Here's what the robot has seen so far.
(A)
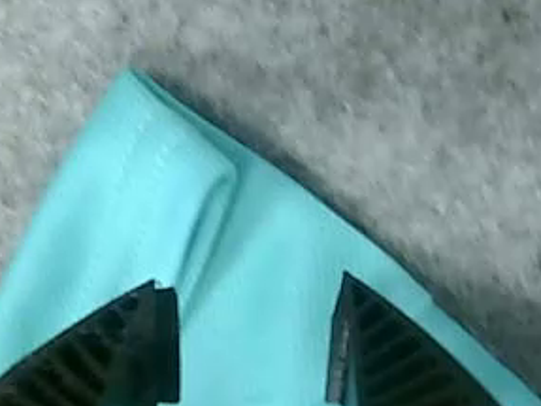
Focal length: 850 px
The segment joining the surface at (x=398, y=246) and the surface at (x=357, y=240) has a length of 0.9 centimeters.
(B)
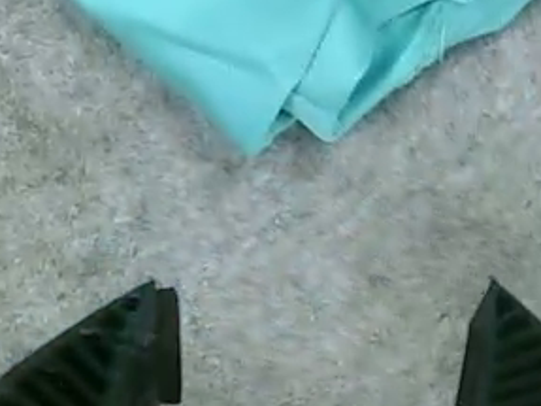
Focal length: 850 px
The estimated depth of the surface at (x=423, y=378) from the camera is 28.0 centimeters.
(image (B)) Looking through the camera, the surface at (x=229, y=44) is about 21.9 centimeters away.
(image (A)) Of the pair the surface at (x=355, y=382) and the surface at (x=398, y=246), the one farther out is the surface at (x=398, y=246).
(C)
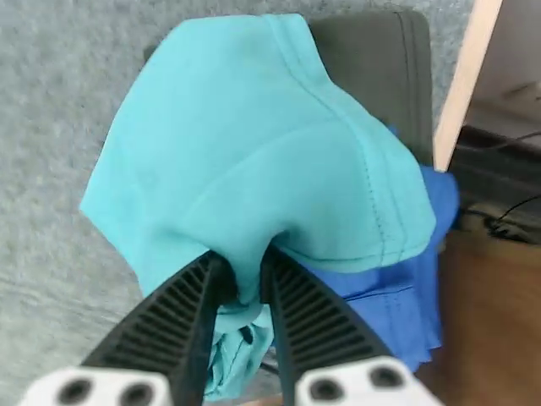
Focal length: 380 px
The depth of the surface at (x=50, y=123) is 26.5 centimeters.
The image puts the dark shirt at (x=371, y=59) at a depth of 23.4 centimeters.
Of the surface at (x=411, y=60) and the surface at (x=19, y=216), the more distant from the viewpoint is the surface at (x=19, y=216).
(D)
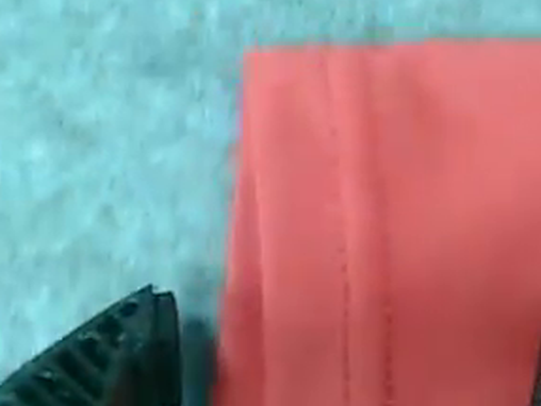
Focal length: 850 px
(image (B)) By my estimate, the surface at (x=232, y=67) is 22.1 centimeters from the camera.
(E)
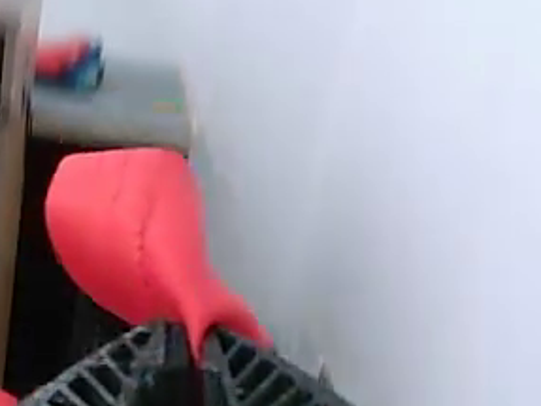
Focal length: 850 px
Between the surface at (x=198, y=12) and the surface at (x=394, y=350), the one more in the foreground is the surface at (x=394, y=350).
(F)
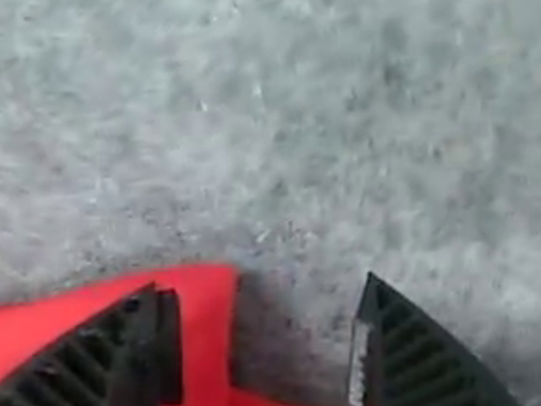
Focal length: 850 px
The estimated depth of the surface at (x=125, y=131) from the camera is 14.0 centimeters.
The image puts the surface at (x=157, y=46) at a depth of 13.5 centimeters.
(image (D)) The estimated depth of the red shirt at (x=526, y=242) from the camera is 13.0 centimeters.
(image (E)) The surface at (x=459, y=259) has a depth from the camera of 94.6 centimeters.
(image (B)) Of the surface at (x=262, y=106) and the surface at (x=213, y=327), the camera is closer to the surface at (x=262, y=106).
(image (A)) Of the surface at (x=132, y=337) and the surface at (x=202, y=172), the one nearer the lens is the surface at (x=132, y=337).
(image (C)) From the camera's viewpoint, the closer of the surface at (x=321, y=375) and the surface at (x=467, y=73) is the surface at (x=321, y=375).
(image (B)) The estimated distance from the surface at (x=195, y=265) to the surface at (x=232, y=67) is 6.4 centimeters.
